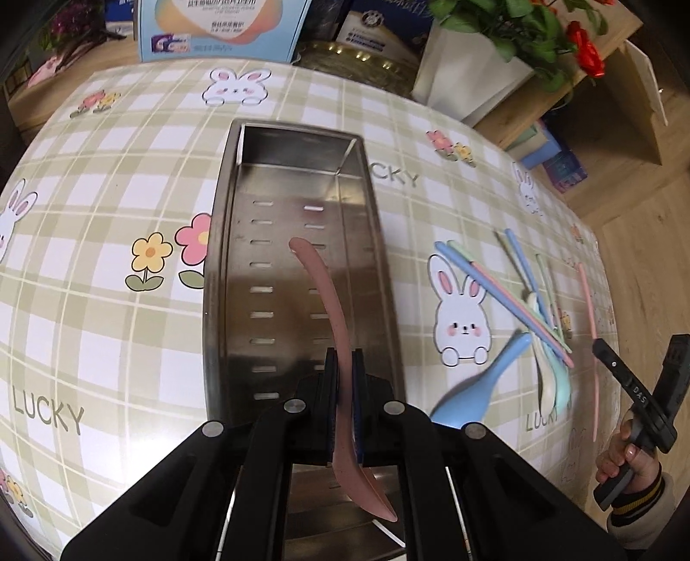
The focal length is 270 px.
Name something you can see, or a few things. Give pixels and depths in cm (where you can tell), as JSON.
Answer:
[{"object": "desk", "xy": [108, 302]}, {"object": "steel tray", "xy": [224, 259]}, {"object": "pink spoon", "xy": [332, 311], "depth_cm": 12.3}]

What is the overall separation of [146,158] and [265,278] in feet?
0.494

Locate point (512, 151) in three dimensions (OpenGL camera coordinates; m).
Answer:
(0.351, 0.280, -0.412)

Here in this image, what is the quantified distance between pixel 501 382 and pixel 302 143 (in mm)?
264

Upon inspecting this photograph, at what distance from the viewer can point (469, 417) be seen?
6.30 inches

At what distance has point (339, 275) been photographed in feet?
0.589

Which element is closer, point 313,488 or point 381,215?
point 313,488

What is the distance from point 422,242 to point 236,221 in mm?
149

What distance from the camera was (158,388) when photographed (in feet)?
0.385

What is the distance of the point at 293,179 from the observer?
192 mm

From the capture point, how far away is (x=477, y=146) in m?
0.318

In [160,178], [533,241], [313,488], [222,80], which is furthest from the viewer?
[533,241]

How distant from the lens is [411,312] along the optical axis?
0.191 metres

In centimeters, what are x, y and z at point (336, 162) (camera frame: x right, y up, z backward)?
(-0.5, 9.9, -19.5)

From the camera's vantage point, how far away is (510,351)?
8.17 inches

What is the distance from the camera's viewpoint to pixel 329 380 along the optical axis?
9.0 cm

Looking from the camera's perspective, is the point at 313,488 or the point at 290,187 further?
the point at 290,187

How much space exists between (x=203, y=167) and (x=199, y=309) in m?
0.111
